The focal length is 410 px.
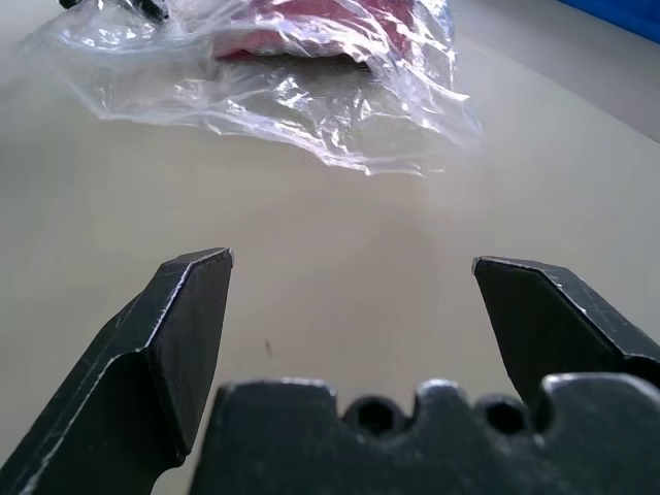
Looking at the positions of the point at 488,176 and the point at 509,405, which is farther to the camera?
the point at 488,176

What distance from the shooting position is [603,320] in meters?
0.064

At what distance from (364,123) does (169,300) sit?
182 mm

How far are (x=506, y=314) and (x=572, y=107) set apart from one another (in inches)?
7.93

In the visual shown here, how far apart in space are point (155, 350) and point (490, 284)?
0.073 m

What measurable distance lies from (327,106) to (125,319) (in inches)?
7.69

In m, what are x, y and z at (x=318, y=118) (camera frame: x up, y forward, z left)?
(0.073, 0.229, 0.004)

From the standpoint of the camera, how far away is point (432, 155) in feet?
0.685

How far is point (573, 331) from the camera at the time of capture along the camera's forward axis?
0.066 m

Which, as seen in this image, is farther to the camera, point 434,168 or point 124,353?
point 434,168

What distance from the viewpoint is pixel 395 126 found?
0.727ft

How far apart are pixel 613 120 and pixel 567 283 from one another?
0.205 metres

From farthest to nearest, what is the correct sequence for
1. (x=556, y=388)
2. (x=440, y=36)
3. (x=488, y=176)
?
(x=440, y=36), (x=488, y=176), (x=556, y=388)

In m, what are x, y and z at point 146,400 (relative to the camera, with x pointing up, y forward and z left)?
(-0.023, 0.061, 0.027)

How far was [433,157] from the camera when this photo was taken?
20.8 centimetres

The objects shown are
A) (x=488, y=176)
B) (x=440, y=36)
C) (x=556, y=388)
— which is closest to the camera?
(x=556, y=388)

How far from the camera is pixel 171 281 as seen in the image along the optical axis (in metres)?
0.071

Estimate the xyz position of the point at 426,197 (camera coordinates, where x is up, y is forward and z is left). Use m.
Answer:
(0.024, 0.194, -0.048)

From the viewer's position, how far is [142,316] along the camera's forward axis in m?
0.063

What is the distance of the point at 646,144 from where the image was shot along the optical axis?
20.9cm

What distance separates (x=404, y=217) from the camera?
187 mm

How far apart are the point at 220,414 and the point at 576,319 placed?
0.186 feet

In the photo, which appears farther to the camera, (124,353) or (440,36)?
(440,36)
